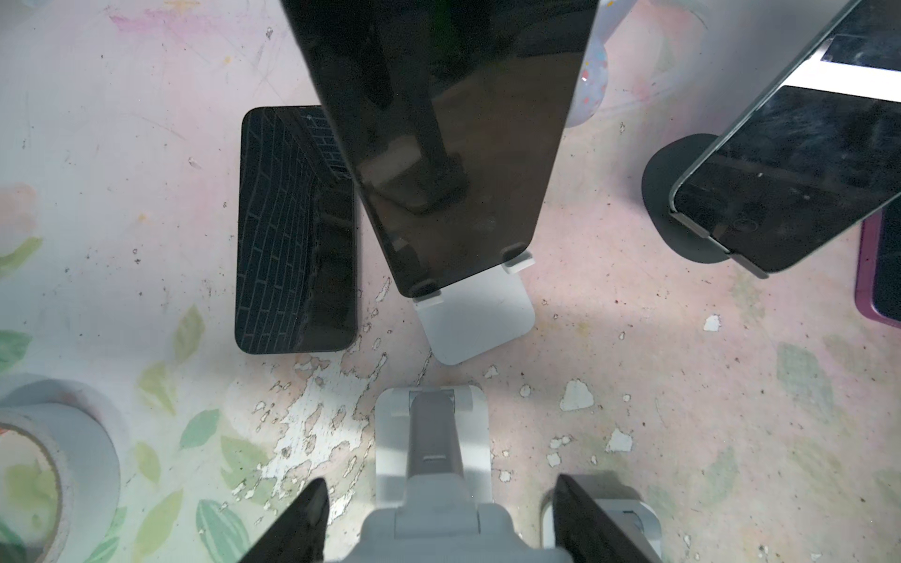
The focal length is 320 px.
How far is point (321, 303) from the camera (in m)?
0.194
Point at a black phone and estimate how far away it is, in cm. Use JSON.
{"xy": [802, 169], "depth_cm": 14.5}
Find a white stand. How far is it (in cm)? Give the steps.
Location: (477, 313)
Endpoints: (426, 335), (526, 292)
Apparent size = sqrt((526 - 426)^2 + (335 - 292)^2) = 109 px
Physical size ≈ 6.6 cm
Depth = focal length * physical size / apparent size = 320 * 6.6 / 109 = 19.4 cm
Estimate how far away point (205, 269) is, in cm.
20.0
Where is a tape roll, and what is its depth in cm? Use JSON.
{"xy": [70, 437], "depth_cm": 17.0}
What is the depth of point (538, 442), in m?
0.191
